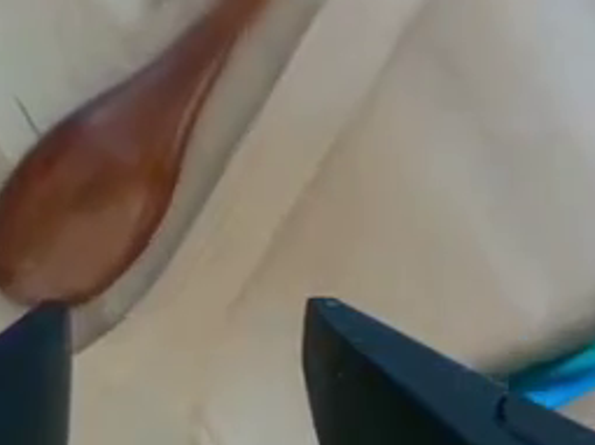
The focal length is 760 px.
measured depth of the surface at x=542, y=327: 0.207m.
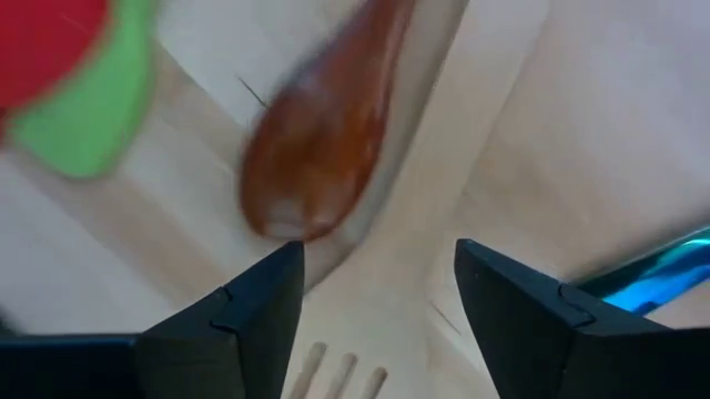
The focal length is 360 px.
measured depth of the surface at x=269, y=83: 0.117m.
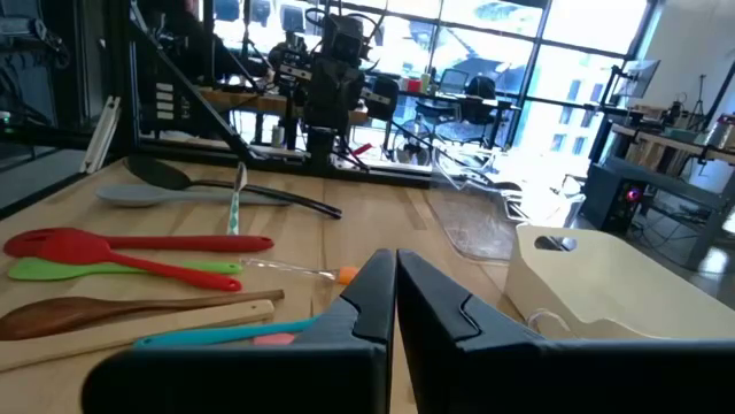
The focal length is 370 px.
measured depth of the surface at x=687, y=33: 4.044m.
